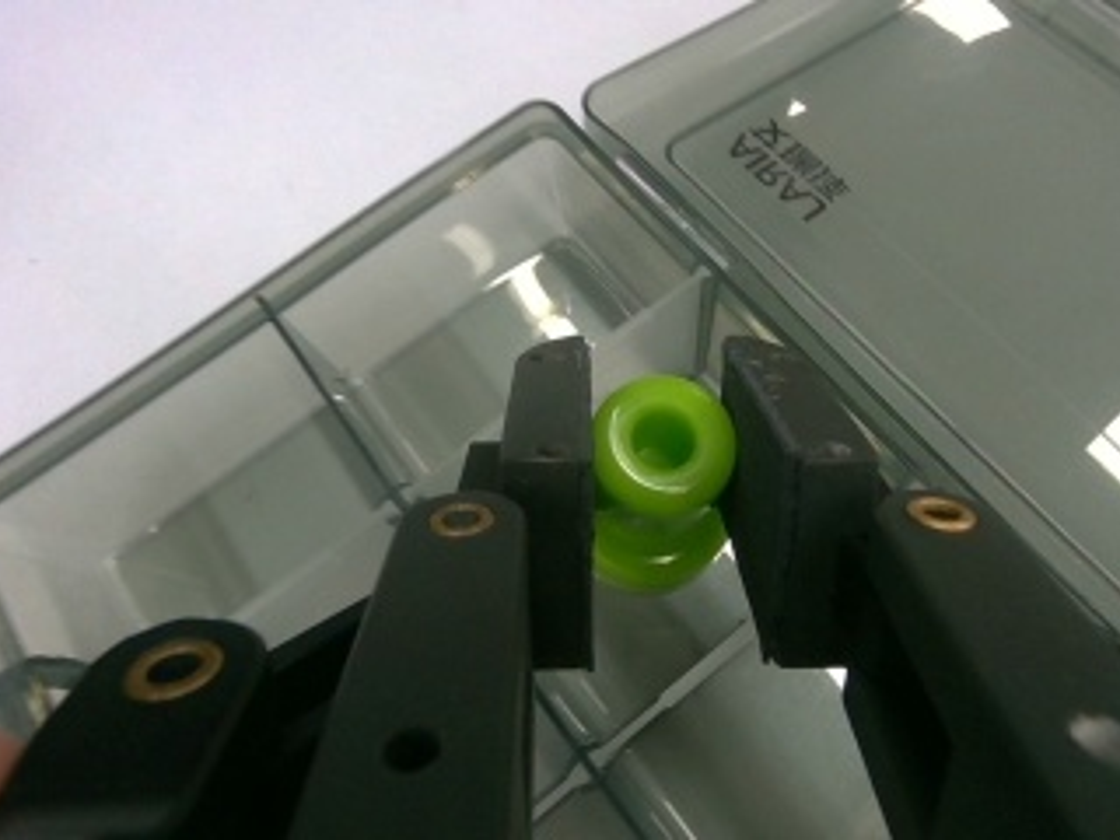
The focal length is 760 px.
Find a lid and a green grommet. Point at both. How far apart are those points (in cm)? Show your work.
Lid: pixel (1027, 229), depth ~ 17.3 cm
Green grommet: pixel (659, 428), depth ~ 10.0 cm
Gap across the image ~ 10.0 cm
Depth gap = 17.3 - 10.0 = 7.3 cm
Straight-line distance = sqrt(gap across the image**2 + depth gap**2) = sqrt(10.0**2 + 7.3**2) = 12.4 cm
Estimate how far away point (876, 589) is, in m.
0.07
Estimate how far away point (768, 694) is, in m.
0.14
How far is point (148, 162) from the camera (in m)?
0.20
